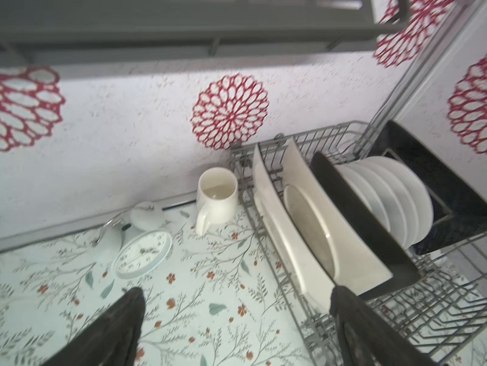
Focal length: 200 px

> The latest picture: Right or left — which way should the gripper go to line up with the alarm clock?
Left.
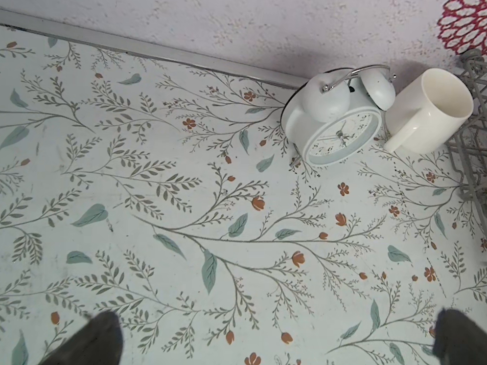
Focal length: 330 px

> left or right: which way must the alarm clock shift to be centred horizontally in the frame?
Left.
